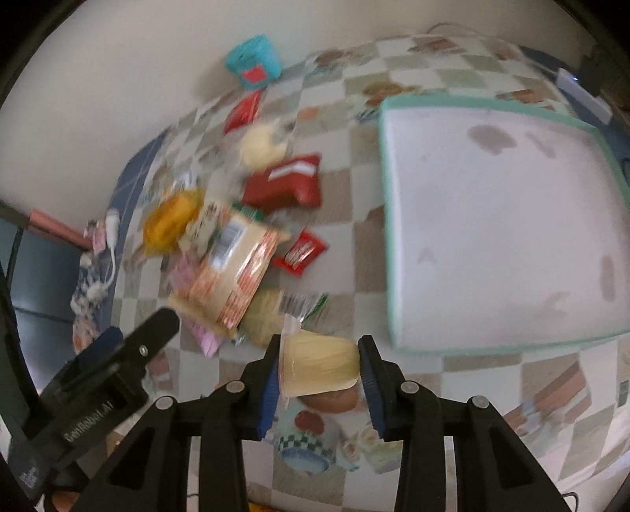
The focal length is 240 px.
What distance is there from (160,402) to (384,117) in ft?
0.854

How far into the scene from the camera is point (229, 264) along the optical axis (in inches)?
6.65

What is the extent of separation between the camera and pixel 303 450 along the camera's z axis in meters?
0.165

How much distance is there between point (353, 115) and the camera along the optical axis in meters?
0.236

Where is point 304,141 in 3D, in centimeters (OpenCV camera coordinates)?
(-1.7, -15.8, 25.0)

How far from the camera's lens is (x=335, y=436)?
0.161m

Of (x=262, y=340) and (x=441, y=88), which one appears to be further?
(x=441, y=88)

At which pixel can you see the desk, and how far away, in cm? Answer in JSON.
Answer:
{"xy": [492, 378], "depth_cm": 13.1}

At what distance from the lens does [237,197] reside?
265 mm

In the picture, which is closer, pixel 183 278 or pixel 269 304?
pixel 269 304

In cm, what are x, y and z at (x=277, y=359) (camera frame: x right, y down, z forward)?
(-1.7, 3.4, 9.5)

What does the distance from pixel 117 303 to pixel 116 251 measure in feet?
0.430

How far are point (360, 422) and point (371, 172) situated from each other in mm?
215

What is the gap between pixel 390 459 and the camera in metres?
0.140

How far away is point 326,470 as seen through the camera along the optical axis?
6.00 inches

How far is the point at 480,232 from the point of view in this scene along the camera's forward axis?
6.24 inches

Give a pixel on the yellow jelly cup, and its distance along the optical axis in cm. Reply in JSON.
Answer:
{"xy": [318, 364], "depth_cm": 10.4}

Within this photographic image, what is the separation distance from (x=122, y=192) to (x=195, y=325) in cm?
58.5

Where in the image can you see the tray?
(398, 221)

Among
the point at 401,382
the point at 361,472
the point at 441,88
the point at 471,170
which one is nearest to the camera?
the point at 401,382
